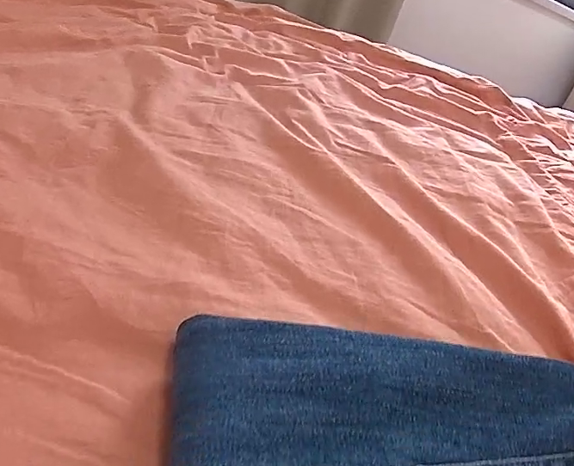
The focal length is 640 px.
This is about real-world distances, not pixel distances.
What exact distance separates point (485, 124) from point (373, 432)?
59.3 cm

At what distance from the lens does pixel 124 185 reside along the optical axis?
38.3 centimetres

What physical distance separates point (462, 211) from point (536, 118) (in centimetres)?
46.4

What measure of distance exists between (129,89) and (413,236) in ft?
0.851

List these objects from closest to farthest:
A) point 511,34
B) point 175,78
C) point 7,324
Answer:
point 7,324 < point 175,78 < point 511,34

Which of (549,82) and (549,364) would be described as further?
(549,82)

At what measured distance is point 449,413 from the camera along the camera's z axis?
0.260 meters

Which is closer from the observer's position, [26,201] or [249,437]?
[249,437]

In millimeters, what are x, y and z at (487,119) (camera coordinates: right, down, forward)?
(244, -148, 762)

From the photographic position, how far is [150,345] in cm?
28.0

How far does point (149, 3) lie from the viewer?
2.465 feet

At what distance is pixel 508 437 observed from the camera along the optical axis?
25.6 centimetres

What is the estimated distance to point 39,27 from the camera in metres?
0.572

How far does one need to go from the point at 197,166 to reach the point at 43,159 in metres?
0.104

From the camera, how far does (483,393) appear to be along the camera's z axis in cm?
27.1

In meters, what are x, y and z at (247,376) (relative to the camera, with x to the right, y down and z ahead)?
(-0.016, 0.058, 0.258)

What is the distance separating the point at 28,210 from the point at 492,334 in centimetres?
28.2

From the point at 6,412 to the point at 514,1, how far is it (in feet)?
5.461

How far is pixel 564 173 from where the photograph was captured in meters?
0.714

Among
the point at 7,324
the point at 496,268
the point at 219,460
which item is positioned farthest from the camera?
the point at 496,268

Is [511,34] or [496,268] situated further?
[511,34]

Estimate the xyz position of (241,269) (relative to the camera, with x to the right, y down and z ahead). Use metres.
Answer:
(-0.025, 0.020, 0.353)

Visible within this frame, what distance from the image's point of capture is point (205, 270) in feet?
1.123
